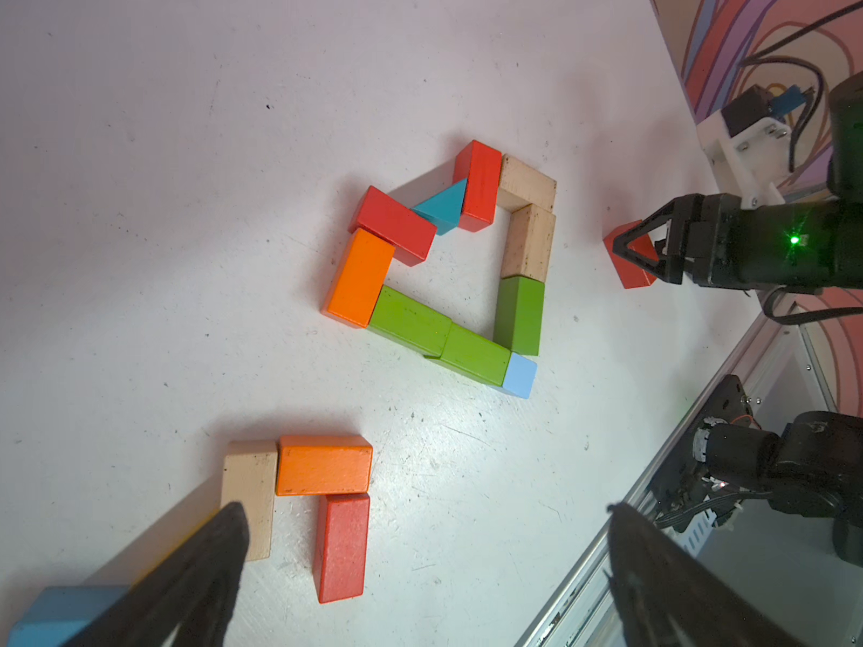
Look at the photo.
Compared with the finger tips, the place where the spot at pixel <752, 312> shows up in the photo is higher.
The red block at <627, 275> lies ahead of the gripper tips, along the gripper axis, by 31 cm.
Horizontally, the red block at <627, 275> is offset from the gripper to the right.
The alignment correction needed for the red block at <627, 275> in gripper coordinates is 22 cm right and 5 cm down.
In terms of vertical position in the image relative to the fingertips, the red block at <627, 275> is further up.
